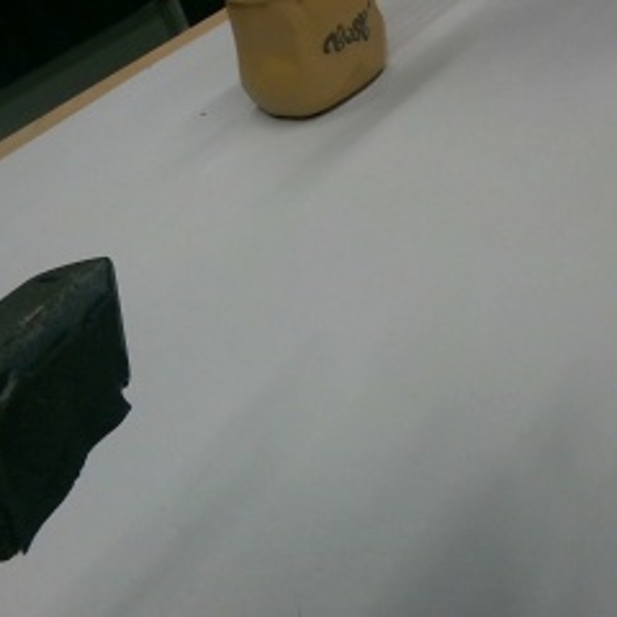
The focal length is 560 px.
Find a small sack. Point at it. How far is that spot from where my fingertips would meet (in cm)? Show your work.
Where the fingertips would meet: at (386, 318), depth ≈ 11.2 cm
Small sack: at (307, 42), depth ≈ 27.2 cm
Ahead = object depth − fingertip depth = 27.2 − 11.2 = 16.0 cm
Right of the fingertips ≈ -2.4 cm
Down from the fingertips ≈ -13.2 cm
Straight-line distance = √(ahead² + right² + down²) = √(16.0² + (-2.4)² + (-13.2)²) = 20.9 cm
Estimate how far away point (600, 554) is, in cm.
12.1
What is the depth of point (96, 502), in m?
0.163
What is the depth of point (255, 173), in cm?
27.5
